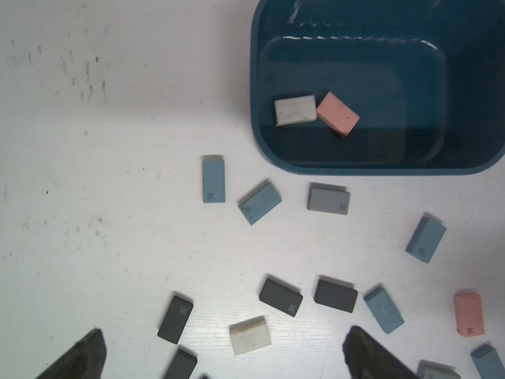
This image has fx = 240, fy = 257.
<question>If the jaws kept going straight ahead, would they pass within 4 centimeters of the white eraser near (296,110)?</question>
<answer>nope</answer>
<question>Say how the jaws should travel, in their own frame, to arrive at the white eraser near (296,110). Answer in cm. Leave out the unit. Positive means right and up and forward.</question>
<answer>7.7, 5.4, 21.8</answer>
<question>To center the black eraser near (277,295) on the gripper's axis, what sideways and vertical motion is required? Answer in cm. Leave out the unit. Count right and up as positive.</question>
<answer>5.8, -12.4</answer>
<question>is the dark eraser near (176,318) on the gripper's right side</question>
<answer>nope</answer>
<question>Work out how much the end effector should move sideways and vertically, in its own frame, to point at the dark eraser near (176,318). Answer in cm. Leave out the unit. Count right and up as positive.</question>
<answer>-5.6, -14.3</answer>
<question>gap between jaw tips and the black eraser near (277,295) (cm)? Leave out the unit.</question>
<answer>19.5</answer>
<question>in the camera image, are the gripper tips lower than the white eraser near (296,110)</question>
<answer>yep</answer>
